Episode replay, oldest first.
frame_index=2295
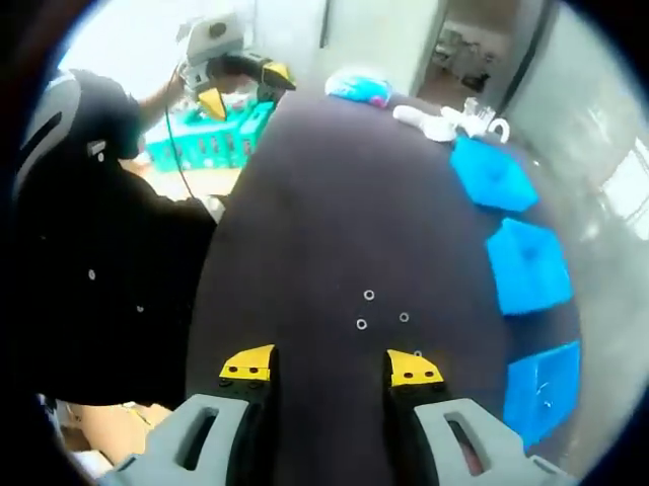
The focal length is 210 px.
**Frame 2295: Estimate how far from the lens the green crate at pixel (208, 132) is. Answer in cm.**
The green crate at pixel (208, 132) is at a depth of 97.2 cm.

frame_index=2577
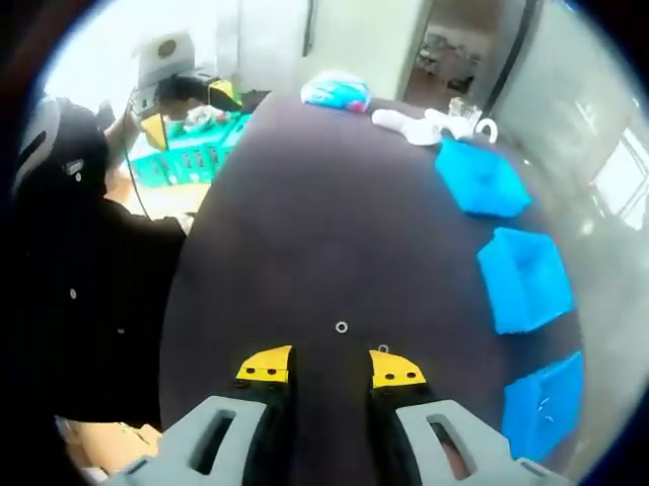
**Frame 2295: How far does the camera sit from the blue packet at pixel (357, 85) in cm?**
Along the camera's viewing axis, the blue packet at pixel (357, 85) is 36.3 cm out.

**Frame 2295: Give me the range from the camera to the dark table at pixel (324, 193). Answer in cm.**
The dark table at pixel (324, 193) lies at roughly 25.3 cm from the camera.

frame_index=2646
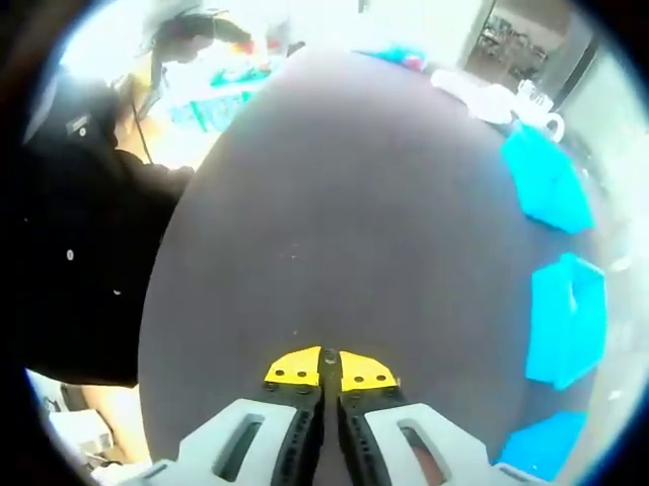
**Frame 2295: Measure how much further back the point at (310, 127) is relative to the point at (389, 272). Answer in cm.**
Relative to the point at (389, 272), the point at (310, 127) is further back by 10.5 cm.

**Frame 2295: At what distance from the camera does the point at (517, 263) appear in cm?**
The point at (517, 263) sits 18.9 cm from the camera.

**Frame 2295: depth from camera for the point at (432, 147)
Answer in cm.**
The camera sees the point at (432, 147) at a depth of 34.1 cm.

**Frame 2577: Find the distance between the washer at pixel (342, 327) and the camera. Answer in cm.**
The depth at the washer at pixel (342, 327) is 17.4 cm.

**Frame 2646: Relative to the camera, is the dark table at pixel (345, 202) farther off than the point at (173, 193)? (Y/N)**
N

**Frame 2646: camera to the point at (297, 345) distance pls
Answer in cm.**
The distance from the camera to the point at (297, 345) is 12.6 cm.

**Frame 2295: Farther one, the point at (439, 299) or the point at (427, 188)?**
Ranking the point at (439, 299) and the point at (427, 188) by depth, the farther comes out as the point at (427, 188).

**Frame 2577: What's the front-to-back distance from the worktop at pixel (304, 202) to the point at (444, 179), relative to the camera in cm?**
Measured from the camera, the point at (444, 179) sits behind the worktop at pixel (304, 202) by 6.4 cm.

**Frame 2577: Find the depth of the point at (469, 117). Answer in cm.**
The range from the camera to the point at (469, 117) is 40.8 cm.

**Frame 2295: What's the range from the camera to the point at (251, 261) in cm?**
The point at (251, 261) has a depth from the camera of 20.3 cm.

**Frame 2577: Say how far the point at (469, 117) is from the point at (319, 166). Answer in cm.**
From the point at (469, 117) to the point at (319, 166) it is 46.6 cm.

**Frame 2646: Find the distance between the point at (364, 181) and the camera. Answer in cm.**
Along the camera's viewing axis, the point at (364, 181) is 16.6 cm out.

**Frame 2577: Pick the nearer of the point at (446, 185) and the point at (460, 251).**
Depth-wise, of the point at (446, 185) and the point at (460, 251), the nearer is the point at (460, 251).

